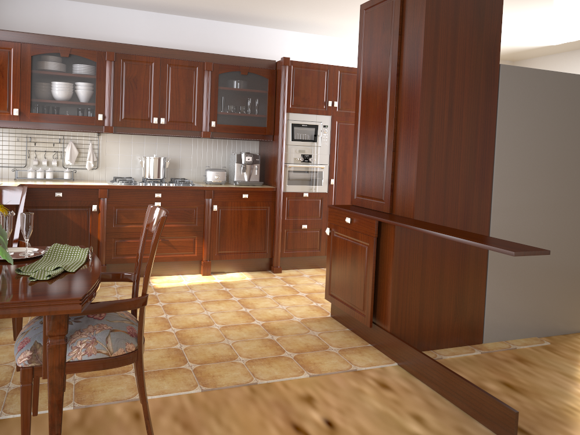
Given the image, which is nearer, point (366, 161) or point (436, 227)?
point (436, 227)

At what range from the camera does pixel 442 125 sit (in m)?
2.98

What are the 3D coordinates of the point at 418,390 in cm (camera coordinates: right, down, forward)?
(64, 86, 265)

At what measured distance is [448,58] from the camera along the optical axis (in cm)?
294

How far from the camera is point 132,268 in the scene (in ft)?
14.8

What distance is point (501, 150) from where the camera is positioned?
3174 millimetres

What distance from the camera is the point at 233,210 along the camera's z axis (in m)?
4.77

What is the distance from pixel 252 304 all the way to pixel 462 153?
1879mm

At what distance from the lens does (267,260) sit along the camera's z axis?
4991mm

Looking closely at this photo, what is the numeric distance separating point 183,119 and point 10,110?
1384mm

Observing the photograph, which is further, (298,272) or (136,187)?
(298,272)

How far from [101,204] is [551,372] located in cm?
347

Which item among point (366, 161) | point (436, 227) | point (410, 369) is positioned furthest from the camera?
point (366, 161)

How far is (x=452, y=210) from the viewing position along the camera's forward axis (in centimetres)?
309

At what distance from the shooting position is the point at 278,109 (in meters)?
4.82

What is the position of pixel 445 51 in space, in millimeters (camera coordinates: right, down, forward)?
(904, -962, 2925)

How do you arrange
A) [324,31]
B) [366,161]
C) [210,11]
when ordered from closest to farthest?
[366,161] → [210,11] → [324,31]

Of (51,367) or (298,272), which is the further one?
(298,272)

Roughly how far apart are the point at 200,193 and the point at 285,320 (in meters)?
1.60

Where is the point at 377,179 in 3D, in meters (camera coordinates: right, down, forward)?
(0.56, -0.24, 3.32)

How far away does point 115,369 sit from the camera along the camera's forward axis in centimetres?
271

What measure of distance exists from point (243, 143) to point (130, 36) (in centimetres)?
150

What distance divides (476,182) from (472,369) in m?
1.08
